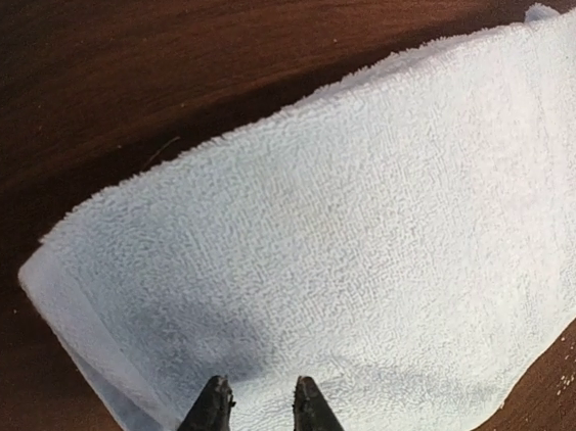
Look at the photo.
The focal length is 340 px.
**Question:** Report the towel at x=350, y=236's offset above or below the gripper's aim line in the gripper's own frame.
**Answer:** 3.1 centimetres up

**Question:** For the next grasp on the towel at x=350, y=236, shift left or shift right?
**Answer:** right

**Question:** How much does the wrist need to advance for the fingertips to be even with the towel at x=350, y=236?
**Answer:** 4.2 centimetres

